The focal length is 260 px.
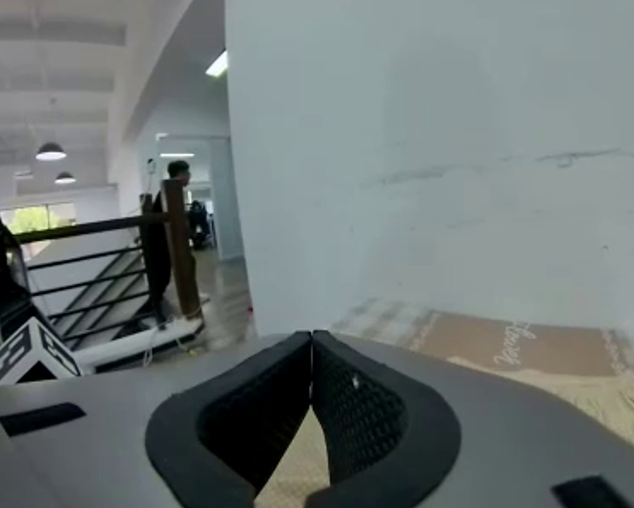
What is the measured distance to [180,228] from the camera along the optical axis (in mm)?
1873

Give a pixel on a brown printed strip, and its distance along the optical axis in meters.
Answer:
(522, 346), 0.350 meters

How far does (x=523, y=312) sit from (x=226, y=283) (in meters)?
3.541

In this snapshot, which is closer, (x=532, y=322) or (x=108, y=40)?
(x=532, y=322)

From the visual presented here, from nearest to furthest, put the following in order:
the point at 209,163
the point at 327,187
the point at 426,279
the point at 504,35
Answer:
the point at 504,35 → the point at 426,279 → the point at 327,187 → the point at 209,163

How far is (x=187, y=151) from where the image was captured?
4.041 m

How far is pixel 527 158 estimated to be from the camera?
340 mm

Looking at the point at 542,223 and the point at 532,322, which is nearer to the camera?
the point at 542,223

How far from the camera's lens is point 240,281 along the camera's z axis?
3556 millimetres

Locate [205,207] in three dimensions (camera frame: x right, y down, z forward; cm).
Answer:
(-215.7, -85.2, 470.0)

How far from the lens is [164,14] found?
1.176 meters

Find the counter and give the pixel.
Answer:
(383, 324)

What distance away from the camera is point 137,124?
2.492m

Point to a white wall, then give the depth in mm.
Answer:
(522,29), 265 mm

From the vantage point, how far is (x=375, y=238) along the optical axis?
59.0 centimetres

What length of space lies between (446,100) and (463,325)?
41.9 cm

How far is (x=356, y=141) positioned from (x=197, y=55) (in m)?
1.728

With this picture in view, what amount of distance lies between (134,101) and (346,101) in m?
2.757

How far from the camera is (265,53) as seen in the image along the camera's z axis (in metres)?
0.685

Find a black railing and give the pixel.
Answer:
(86, 231)

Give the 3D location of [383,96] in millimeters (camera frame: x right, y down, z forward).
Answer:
(147, -331, 479)
